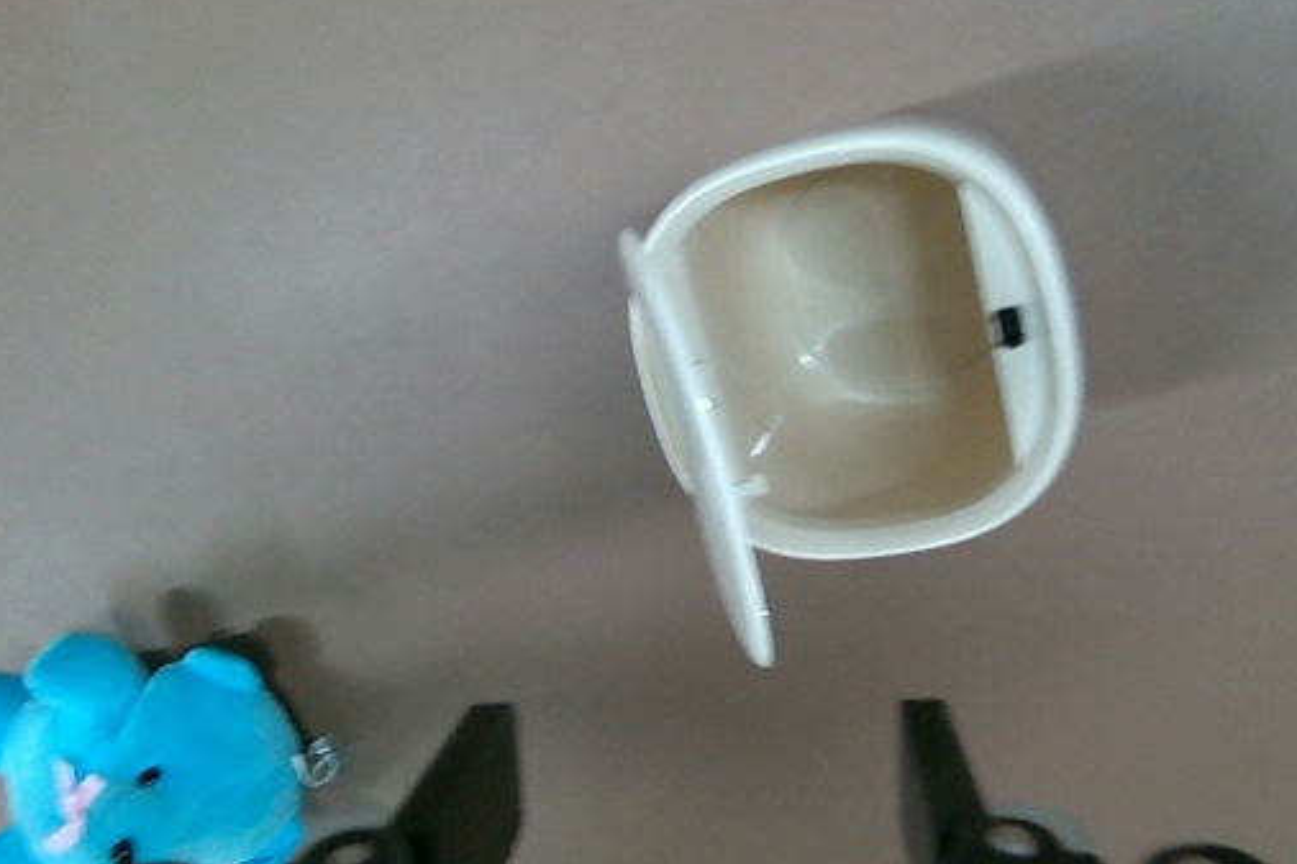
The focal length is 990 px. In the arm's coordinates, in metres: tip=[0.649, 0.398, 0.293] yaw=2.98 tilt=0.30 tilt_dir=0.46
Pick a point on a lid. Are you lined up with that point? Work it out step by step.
Lid: pixel (695, 439)
Spot straight below the gripper: (911, 326)
Gap right in the image ≈ -0.050 m
Gap up in the image ≈ -0.009 m
Image right, in the arm's axes = (cos(yaw), sin(yaw)) = (cos(2.98), sin(2.98)) = (-0.987, 0.161)
Image up, in the arm's axes = (-sin(yaw), cos(yaw)) = (-0.161, -0.987)
Move = gap right * image right + gap up * image up = -0.050 * (-0.987, 0.161) + (-0.009) * (-0.161, -0.987) = (0.051, 0.001) m
Target = tip + move = (0.649, 0.398) + (0.051, 0.001) = (0.700, 0.399) m
Length of the move = sqrt(0.051^2 + 0.001^2) = 0.051 m
Lined up (within 0.02 m)? 0.051 >= 0.02, so no
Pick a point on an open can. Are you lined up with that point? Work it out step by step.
Open can: pixel (857, 352)
Spot straight below the gripper: (911, 326)
Gap right in the image ≈ -0.020 m
Gap up in the image ≈ -0.011 m
Image right, in the arm's axes = (cos(yaw), sin(yaw)) = (cos(2.98), sin(2.98)) = (-0.987, 0.161)
Image up, in the arm's axes = (-sin(yaw), cos(yaw)) = (-0.161, -0.987)
Move = gap right * image right + gap up * image up = -0.020 * (-0.987, 0.161) + (-0.011) * (-0.161, -0.987) = (0.022, 0.008) m
Target = tip + move = (0.649, 0.398) + (0.022, 0.008) = (0.671, 0.406) m
Length of the move = sqrt(0.022^2 + 0.008^2) = 0.023 m
Lined up (within 0.02 m)? 0.023 >= 0.02, so no
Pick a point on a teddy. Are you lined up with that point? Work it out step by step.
Teddy: pixel (126, 775)
Spot straight below the gripper: (911, 326)
Gap right in the image ≈ -0.348 m
Gap up in the image ≈ -0.210 m
Image right, in the arm's axes = (cos(yaw), sin(yaw)) = (cos(2.98), sin(2.98)) = (-0.987, 0.161)
Image up, in the arm's axes = (-sin(yaw), cos(yaw)) = (-0.161, -0.987)
Move = gap right * image right + gap up * image up = -0.348 * (-0.987, 0.161) + (-0.210) * (-0.161, -0.987) = (0.377, 0.151) m
Target = tip + move = (0.649, 0.398) + (0.377, 0.151) = (1.026, 0.549) m
Length of the move = sqrt(0.377^2 + 0.151^2) = 0.406 m
Lined up (within 0.02 m)? 0.406 >= 0.02, so no
